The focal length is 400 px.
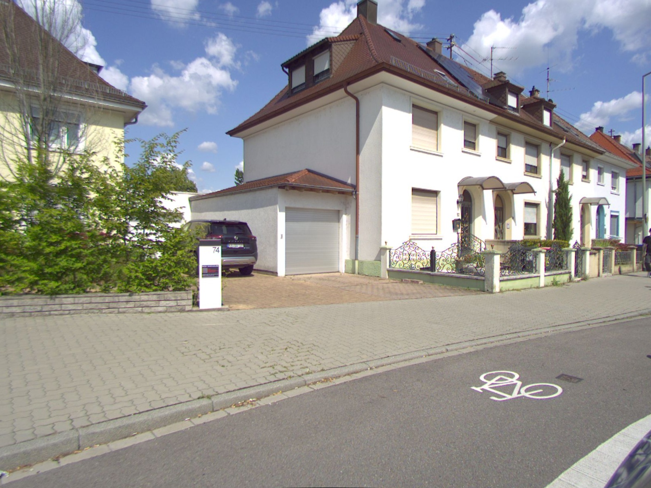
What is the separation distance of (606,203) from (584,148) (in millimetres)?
5350

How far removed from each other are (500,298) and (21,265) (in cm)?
905

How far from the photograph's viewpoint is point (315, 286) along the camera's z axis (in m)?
10.4

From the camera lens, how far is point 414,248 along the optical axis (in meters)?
13.8

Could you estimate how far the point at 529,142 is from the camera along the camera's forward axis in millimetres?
19384

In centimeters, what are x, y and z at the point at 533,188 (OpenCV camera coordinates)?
(908, -233, 1751)

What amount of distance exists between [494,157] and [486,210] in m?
2.23

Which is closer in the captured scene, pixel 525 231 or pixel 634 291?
pixel 634 291

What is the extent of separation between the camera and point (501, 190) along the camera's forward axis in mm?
17644

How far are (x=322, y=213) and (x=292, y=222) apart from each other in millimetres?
1257

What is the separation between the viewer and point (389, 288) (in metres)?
10.1

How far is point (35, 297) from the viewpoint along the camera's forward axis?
244 inches

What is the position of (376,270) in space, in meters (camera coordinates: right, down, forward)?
(1.64, 0.83, 12.97)

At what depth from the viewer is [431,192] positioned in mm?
14593

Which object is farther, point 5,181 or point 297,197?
point 297,197

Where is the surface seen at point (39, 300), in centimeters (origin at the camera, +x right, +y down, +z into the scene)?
(-434, 82, 619)

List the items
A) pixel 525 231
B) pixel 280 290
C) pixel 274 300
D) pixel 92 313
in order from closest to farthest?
1. pixel 92 313
2. pixel 274 300
3. pixel 280 290
4. pixel 525 231

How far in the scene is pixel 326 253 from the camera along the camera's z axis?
1393 cm

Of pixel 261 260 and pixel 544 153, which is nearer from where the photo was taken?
pixel 261 260

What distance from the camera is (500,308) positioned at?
807 centimetres

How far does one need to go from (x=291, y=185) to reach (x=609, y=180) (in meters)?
23.8

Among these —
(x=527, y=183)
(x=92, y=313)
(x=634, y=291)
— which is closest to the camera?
(x=92, y=313)

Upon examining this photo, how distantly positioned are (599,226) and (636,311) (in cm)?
1993
